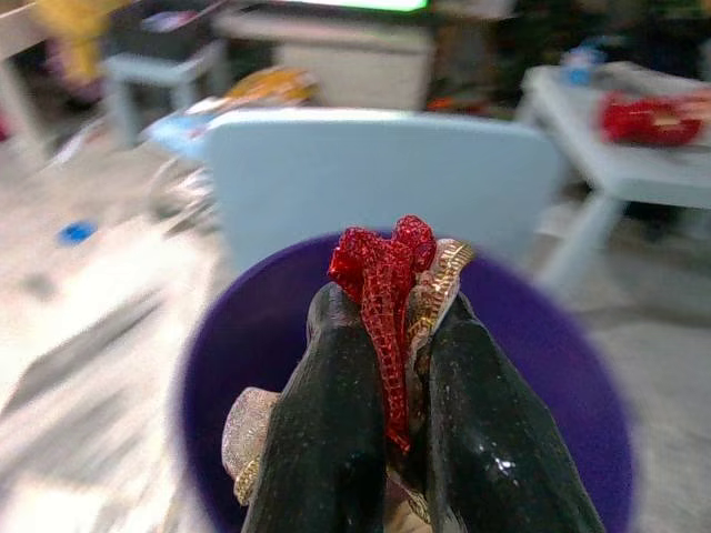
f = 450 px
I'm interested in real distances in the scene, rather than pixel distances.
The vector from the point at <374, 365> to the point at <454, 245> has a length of 1.1 in.
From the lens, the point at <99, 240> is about 41.1 in away.
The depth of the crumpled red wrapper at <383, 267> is 3.0 in.
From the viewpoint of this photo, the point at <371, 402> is 2.4 in away.
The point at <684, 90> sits 40.2 in from the camera.
